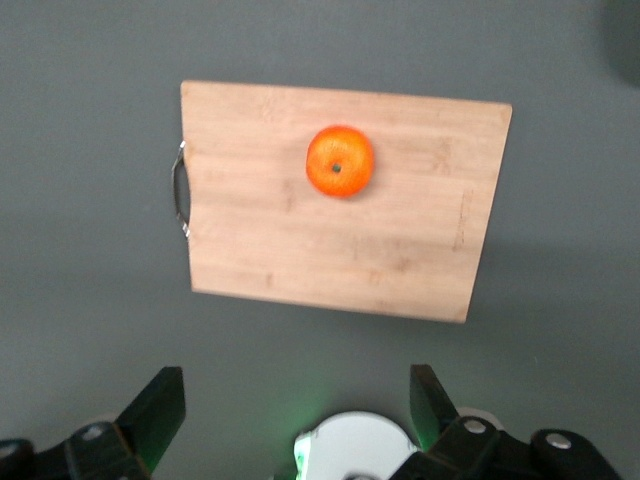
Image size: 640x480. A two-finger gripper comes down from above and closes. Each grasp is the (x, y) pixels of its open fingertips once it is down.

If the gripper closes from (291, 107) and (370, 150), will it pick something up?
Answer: No

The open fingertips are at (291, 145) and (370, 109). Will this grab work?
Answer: No

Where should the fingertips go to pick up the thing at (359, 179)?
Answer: [[301, 138], [379, 179]]

